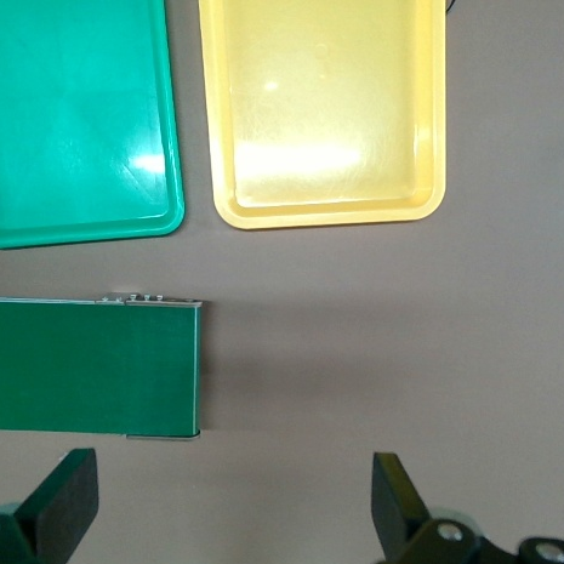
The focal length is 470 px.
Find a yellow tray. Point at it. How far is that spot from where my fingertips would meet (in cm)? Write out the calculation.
Where the fingertips would meet: pixel (238, 463), depth: about 16.4 cm
Yellow tray: pixel (324, 90), depth: about 53.8 cm
Ahead = object depth - fingertip depth = 53.8 - 16.4 = 37.4 cm
Right of the fingertips: about 7.4 cm
Down from the fingertips: about -29.3 cm
Distance = sqrt(ahead^2 + right^2 + down^2) = sqrt(37.4^2 + 7.4^2 + (-29.3)^2) = 48.1 cm
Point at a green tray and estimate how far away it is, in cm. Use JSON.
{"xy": [57, 85], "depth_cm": 53.6}
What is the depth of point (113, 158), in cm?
54.9
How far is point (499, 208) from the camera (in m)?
0.559
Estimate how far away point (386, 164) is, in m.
0.552
